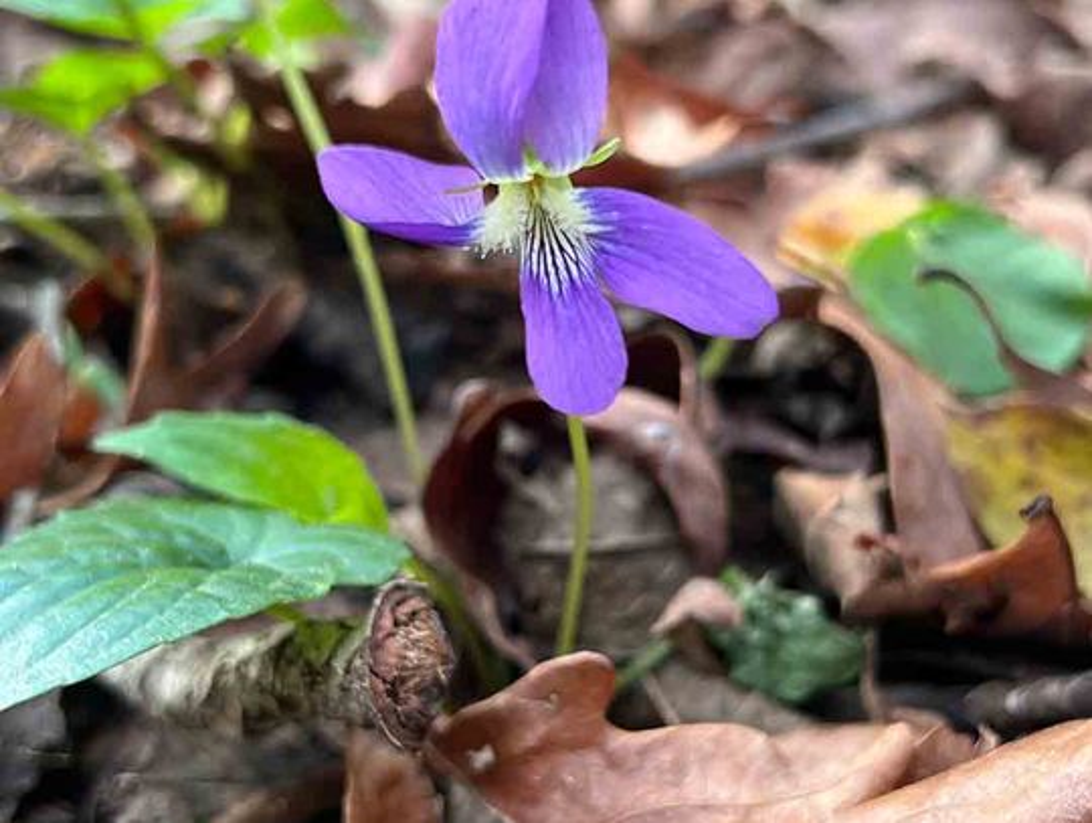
<question>Length of the straight line joining the purple petal @ (x=676, y=265) and the green leaf @ (x=257, y=464), in millimeters? No need to be exact. Format: JSON</question>
<answer>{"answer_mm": 39}</answer>
<question>Please tell me how long the purple petal @ (x=676, y=265) is. Report lengths in millimeters. No need to be exact. Format: JSON</question>
<answer>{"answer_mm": 16}</answer>
<question>Planning a pinch grasp: is the dry brown leaf @ (x=617, y=429) narrower than the 60 mm finger gap? Format: JSON</question>
<answer>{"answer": true}</answer>
